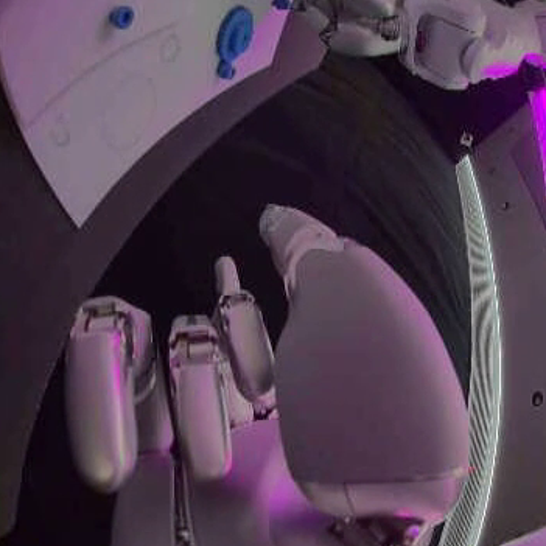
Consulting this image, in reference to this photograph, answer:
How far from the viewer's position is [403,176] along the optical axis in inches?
47.82

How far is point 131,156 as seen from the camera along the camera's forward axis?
0.19m

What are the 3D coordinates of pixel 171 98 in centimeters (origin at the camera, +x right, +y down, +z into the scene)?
(-11.8, -16.2, 20.0)

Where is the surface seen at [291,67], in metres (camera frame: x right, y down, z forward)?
(0.041, -0.436, 0.461)

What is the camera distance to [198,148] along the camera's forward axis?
0.34 meters

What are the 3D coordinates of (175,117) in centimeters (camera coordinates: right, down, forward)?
(-12.3, -15.6, 22.4)

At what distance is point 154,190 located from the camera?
0.28 m

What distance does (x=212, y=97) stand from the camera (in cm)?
26.5

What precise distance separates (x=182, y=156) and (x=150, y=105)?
0.13m

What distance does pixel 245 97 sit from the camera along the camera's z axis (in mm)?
372

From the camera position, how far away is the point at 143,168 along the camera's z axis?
0.784ft

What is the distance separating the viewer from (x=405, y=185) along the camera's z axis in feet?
3.91

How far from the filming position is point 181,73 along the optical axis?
0.19 metres

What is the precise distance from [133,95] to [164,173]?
140 millimetres
